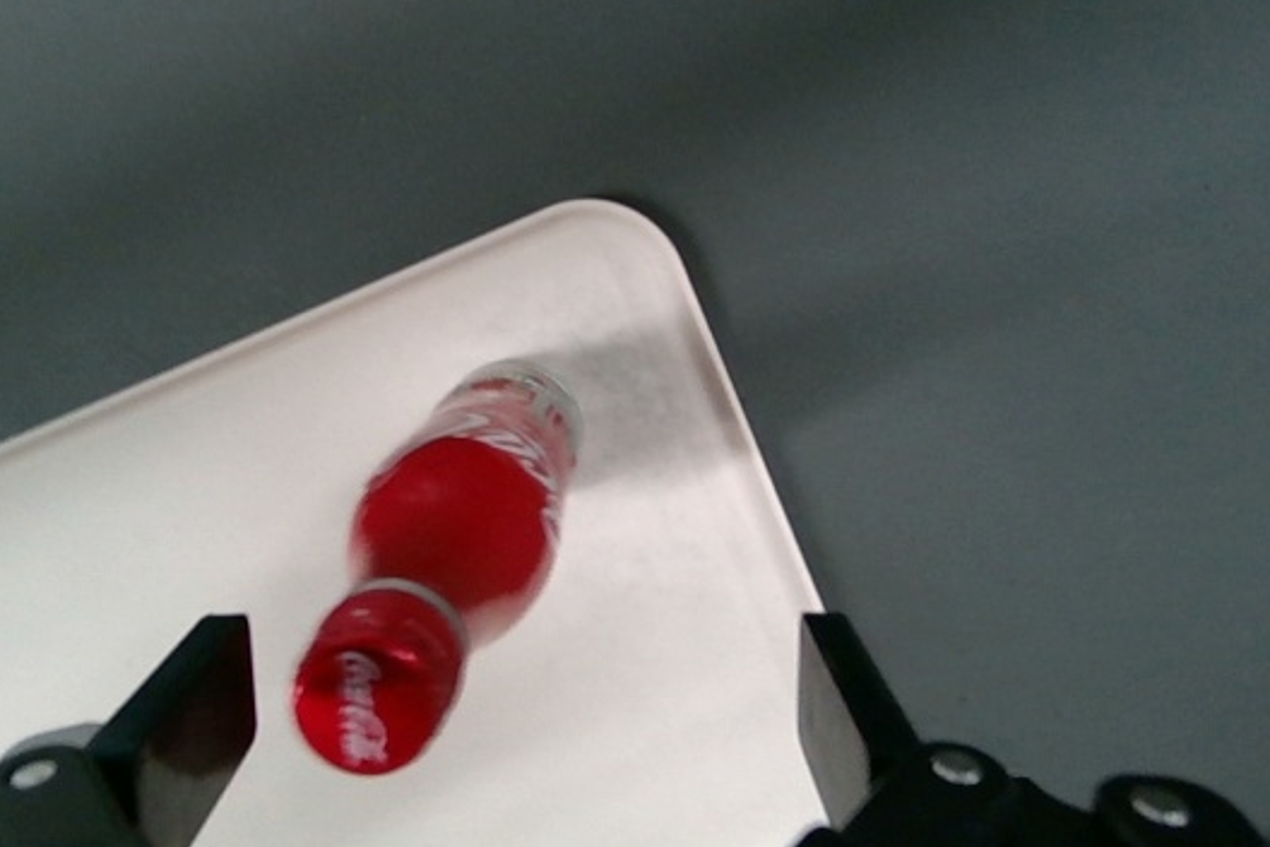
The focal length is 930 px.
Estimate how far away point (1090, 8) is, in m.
0.307
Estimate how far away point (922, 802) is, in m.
0.089
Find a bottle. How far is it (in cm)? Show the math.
Position in the image: (453, 535)
Endpoints: (357, 508), (512, 622)
Size in pixels = √((512 − 357)² + (622 − 508)²) = 192 px
Actual size ≈ 4.5 cm
Depth = focal length × actual size ÷ size in pixels = 930 × 4.5 ÷ 192 = 21.8 cm
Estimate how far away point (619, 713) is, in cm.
34.4
